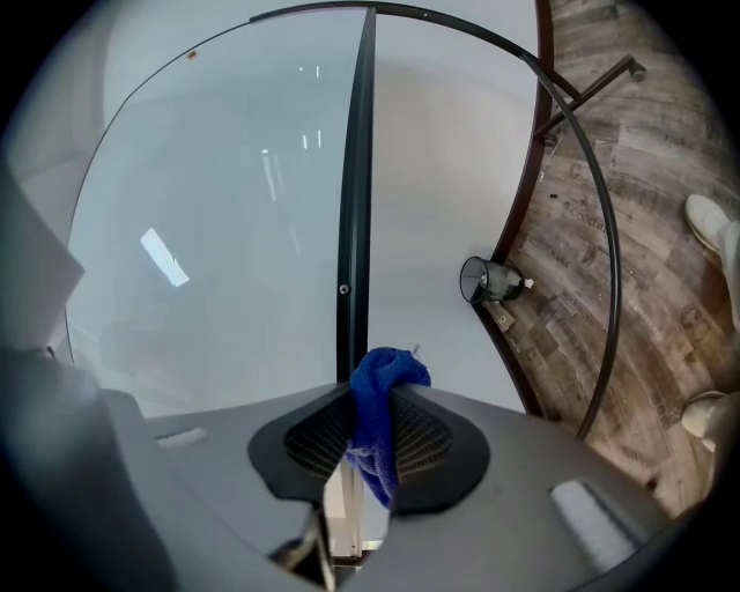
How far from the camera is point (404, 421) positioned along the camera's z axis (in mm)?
82

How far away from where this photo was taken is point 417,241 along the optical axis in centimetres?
77.4

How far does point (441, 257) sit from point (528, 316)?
0.538 meters

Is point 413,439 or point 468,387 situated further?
point 468,387

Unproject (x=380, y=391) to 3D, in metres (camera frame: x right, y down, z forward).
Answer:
(0.008, 0.057, 0.096)

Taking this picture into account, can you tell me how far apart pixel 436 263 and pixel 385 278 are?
0.893 feet

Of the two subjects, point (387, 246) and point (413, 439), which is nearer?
point (413, 439)

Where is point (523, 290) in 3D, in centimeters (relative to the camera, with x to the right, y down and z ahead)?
(78.8, -2.4, 72.0)

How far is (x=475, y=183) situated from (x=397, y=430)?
87.3 centimetres

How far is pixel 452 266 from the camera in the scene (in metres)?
0.862

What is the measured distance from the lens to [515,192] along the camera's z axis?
602 millimetres

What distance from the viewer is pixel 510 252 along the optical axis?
0.795 metres

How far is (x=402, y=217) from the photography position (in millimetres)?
706

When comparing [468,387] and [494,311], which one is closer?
[468,387]

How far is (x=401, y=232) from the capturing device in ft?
2.456

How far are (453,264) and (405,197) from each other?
0.429 metres

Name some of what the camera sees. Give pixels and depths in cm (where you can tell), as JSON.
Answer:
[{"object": "trash bin", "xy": [487, 281], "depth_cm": 77.2}, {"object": "glossy whiteboard", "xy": [197, 221]}]

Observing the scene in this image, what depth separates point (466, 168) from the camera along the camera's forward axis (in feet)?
1.847
